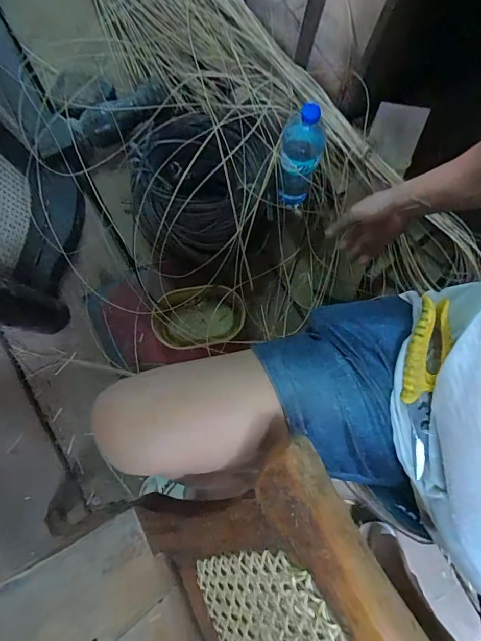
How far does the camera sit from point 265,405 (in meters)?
0.35

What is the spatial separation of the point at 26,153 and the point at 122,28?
364 mm

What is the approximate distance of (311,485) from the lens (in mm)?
301

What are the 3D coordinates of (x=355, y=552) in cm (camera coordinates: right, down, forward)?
(8.5, 17.2, 28.4)

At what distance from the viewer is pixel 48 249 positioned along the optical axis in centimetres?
80.6

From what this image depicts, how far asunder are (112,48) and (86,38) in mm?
58

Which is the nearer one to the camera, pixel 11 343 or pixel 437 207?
pixel 437 207

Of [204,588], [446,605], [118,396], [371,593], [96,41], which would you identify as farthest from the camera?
[96,41]

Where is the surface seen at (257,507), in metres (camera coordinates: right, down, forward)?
(0.015, 0.160, 0.329)

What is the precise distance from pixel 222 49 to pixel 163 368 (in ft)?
2.55

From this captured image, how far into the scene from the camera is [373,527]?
0.71m

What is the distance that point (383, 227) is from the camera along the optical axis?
1.919ft

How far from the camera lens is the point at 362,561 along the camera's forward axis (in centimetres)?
28.3

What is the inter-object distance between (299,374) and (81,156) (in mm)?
740

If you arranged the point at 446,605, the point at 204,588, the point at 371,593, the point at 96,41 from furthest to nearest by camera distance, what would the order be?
the point at 96,41 > the point at 446,605 > the point at 204,588 > the point at 371,593

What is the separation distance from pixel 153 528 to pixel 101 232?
0.59m

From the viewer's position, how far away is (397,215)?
556mm

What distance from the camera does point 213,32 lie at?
0.84 meters

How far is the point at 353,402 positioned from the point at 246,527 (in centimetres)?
14.9

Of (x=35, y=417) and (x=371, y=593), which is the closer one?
(x=371, y=593)

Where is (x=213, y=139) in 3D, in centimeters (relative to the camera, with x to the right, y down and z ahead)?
(-5.4, -35.8, 76.0)

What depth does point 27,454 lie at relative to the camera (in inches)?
31.40

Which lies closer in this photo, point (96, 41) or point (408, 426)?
point (408, 426)
